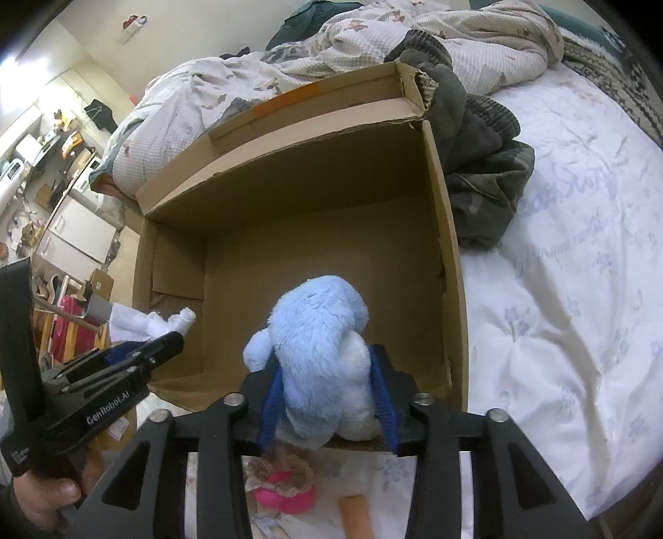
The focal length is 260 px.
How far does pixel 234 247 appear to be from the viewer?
0.29 meters

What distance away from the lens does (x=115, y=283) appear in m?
1.61

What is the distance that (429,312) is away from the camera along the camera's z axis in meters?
0.20

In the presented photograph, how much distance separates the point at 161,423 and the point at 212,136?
0.40 m

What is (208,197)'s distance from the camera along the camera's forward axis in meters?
0.21

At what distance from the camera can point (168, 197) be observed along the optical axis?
21.1 cm

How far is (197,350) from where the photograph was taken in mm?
277

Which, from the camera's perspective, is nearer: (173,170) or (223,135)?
(173,170)

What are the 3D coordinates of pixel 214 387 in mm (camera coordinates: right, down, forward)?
(-118, 102, 229)

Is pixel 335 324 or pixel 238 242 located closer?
pixel 335 324

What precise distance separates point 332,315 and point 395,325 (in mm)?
121

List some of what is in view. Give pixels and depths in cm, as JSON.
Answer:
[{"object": "fluffy light-blue plush toy", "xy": [319, 332], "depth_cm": 9.9}, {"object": "open cardboard box", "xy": [450, 265], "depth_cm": 11.9}, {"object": "dark camouflage garment", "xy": [481, 187], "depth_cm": 17.9}]

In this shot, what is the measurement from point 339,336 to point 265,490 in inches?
6.68

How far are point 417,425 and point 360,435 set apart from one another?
5.3 cm

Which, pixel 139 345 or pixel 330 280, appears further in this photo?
pixel 139 345

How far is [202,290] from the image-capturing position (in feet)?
0.98

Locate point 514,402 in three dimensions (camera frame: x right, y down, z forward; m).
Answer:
(0.144, 0.090, 0.145)

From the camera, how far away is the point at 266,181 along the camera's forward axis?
191 mm
